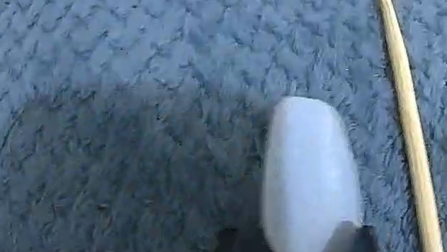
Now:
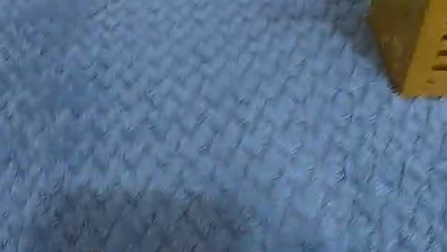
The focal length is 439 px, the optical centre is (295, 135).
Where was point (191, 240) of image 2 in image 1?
[6, 124]
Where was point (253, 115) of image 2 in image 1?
out of view
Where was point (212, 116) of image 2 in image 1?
out of view
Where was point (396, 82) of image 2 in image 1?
out of view
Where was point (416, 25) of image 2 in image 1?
out of view
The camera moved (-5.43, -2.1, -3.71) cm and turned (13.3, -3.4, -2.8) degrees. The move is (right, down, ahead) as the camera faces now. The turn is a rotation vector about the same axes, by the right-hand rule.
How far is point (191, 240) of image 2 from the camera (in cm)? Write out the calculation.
Match in image 1: (6, 124)
Lens distortion: too large to triangulate
Depth by eye ≈ 17.6 cm
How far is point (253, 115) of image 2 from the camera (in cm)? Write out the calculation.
Match in image 1: out of view, so can't triangulate
Depth by eye ≈ 22.1 cm
